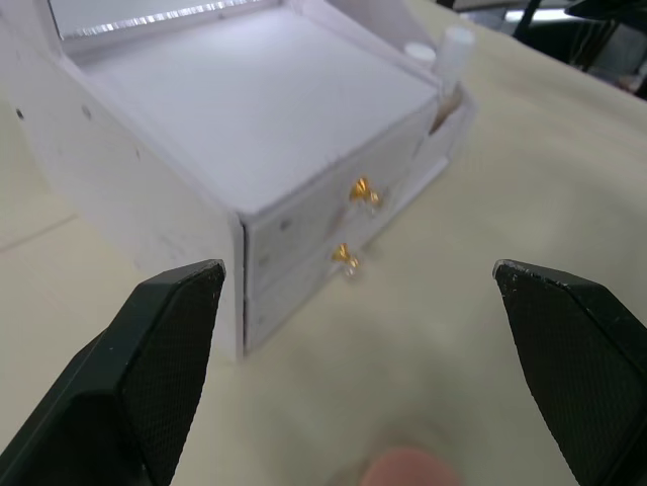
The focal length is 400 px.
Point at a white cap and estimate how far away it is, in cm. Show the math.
Pixel: (421, 53)
Edge pixels: (407, 42), (434, 62)
Apparent span = √((434 − 407)² + (62 − 42)²) = 34 px
Physical span ≈ 2.4 cm
Distance from the camera = focal length × physical span ÷ apparent span = 400 × 2.4 ÷ 34 = 28.2 cm
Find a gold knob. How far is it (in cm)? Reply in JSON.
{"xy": [342, 255], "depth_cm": 24.1}
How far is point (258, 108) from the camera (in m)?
0.19
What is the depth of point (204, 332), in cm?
8.5
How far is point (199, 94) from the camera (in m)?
0.19
